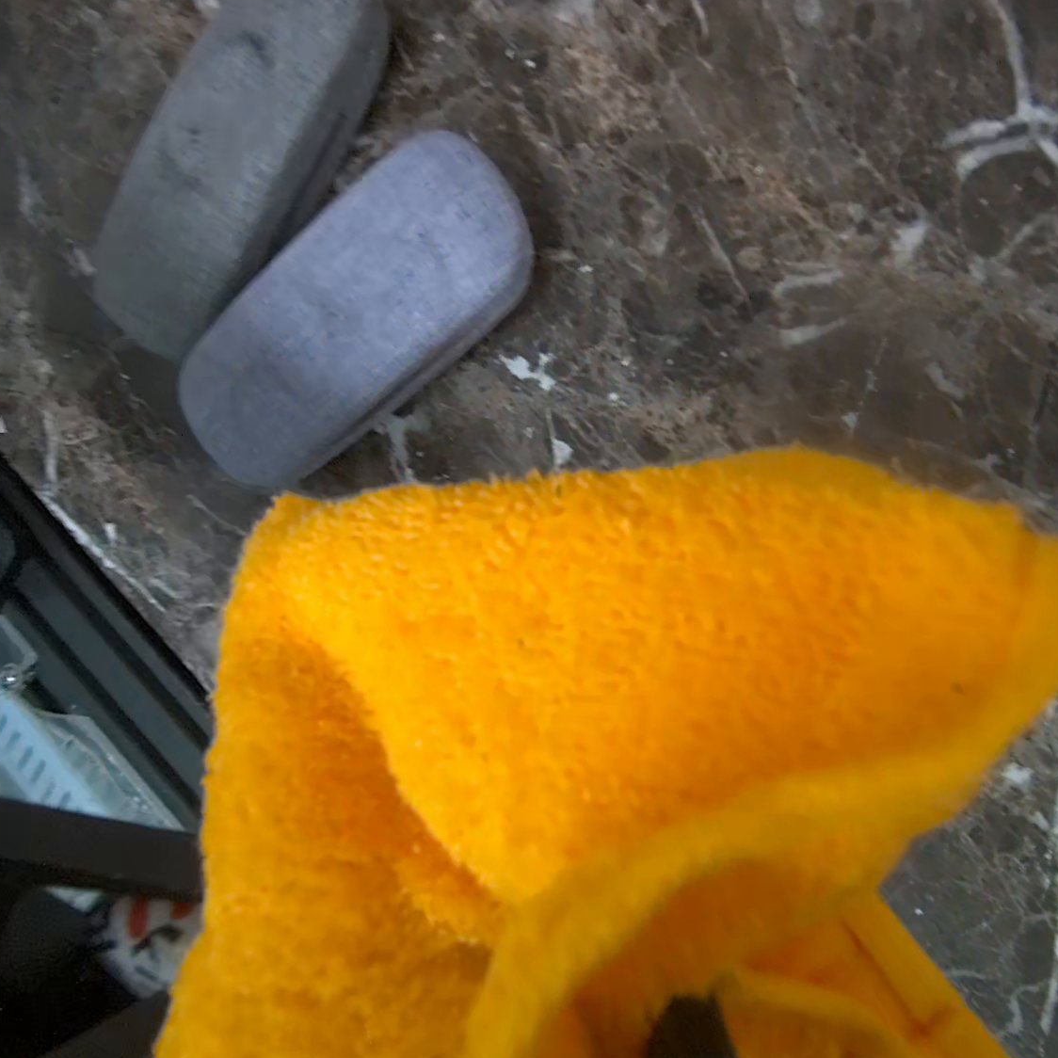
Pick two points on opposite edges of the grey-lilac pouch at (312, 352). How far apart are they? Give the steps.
Real size ≈ 15.7 cm
Edge pixels: (205, 447), (506, 183)
Apparent size = sqrt((506 - 205)^2 + (447 - 183)^2) = 400 px
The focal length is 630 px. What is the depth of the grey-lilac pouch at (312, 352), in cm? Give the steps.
Distance = focal length * real size / apparent size = 630 * 15.7 / 400 = 24.7 cm
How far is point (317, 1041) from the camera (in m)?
0.087
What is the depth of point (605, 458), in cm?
25.4
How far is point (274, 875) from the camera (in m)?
0.092
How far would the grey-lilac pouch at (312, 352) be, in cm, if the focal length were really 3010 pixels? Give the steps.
Distance = focal length * real size / apparent size = 3010 * 15.7 / 400 = 118.1 cm
